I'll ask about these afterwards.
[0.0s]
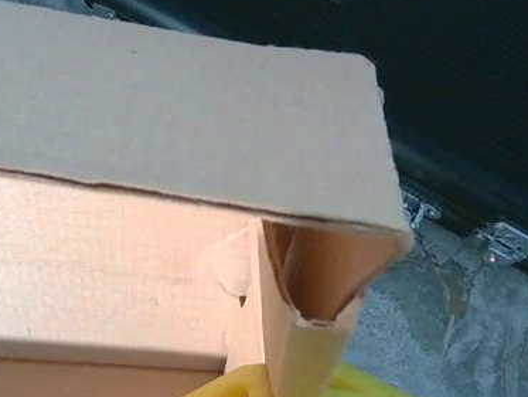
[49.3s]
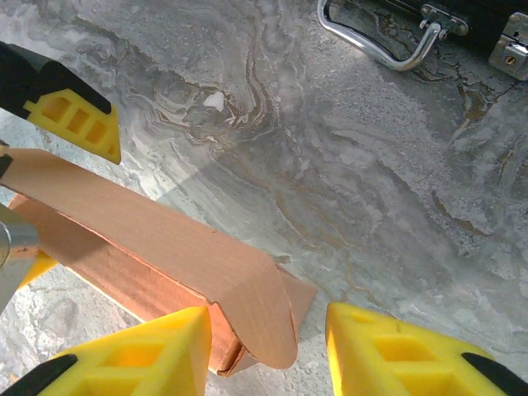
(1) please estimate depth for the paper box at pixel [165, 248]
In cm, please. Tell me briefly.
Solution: I'd say 11.0 cm.
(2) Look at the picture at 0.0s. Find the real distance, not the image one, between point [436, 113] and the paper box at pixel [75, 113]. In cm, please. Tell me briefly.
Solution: Roughly 22.2 cm in a straight line.
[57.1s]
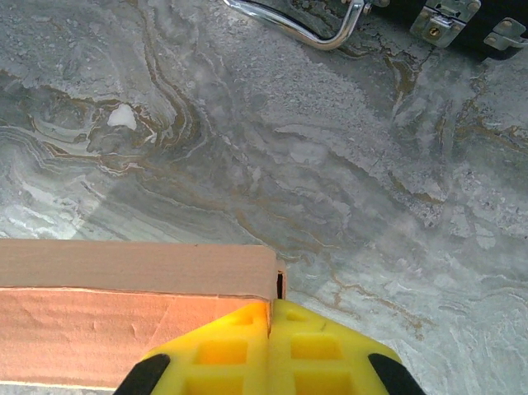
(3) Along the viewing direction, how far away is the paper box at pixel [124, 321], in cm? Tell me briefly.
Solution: I'd say 10.7 cm.
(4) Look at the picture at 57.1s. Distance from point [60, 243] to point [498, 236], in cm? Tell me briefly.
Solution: Straight line: 23.8 cm.
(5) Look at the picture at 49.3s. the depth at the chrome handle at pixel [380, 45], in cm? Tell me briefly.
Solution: The chrome handle at pixel [380, 45] sits about 24.1 cm away.
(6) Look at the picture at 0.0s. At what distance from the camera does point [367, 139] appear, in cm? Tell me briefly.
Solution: 6.5 cm, roughly.
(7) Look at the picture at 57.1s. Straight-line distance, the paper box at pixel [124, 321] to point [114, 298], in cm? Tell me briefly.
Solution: That's roughly 0.8 cm.
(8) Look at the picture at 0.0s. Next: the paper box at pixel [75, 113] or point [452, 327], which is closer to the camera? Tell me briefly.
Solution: That would be the paper box at pixel [75, 113].
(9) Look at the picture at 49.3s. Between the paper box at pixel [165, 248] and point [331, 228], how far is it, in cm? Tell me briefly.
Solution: Straight line: 13.5 cm.
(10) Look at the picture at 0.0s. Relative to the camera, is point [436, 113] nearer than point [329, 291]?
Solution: no
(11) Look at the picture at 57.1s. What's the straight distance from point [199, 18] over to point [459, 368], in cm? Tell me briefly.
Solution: roughly 29.2 cm
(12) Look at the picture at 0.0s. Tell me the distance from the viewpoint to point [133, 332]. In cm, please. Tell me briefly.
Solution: Looks like 14.6 cm.
